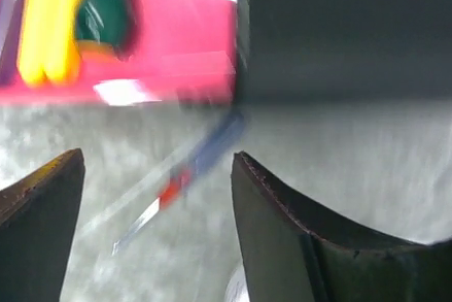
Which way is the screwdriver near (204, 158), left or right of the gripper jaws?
Relative to my fingers, the screwdriver near (204, 158) is on my right.
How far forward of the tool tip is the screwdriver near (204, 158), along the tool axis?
Moving straight along its axis, the tool tip reaches the level of the screwdriver near (204, 158) after 11.7 cm.
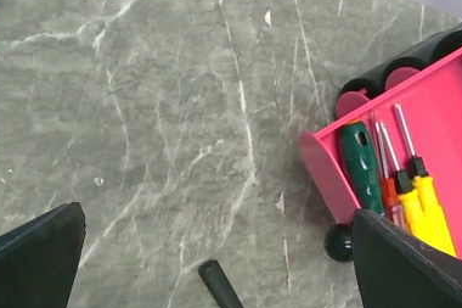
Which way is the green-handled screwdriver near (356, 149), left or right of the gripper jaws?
Relative to my fingers, the green-handled screwdriver near (356, 149) is on my right.
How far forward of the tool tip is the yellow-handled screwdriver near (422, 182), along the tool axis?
Moving straight along its axis, the tool tip reaches the level of the yellow-handled screwdriver near (422, 182) after 15.6 cm.
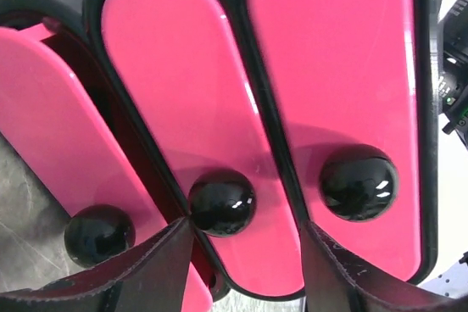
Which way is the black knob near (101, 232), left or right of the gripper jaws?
Relative to my fingers, the black knob near (101, 232) is on my left.
